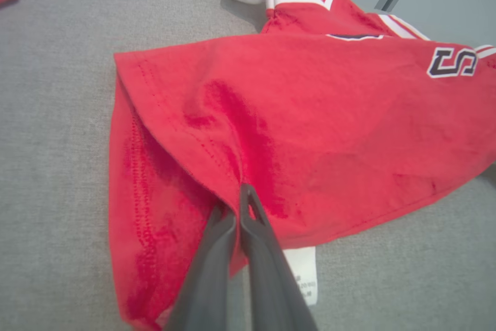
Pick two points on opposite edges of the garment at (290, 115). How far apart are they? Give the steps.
Physical size ≈ 14.2 cm
Endpoints: (254, 35), (346, 235)
Size in the image = √((346 − 254)² + (235 − 35)²) = 220 px
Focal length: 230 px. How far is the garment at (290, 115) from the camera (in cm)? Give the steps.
Distance from the camera = focal length × physical size / size in the image = 230 × 14.2 / 220 = 14.8 cm
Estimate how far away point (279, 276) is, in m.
0.06
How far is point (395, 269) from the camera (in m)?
0.14
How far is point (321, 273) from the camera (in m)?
0.13
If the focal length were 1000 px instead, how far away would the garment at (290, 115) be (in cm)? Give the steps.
Distance from the camera = focal length × physical size / size in the image = 1000 × 14.2 / 220 = 64.5 cm
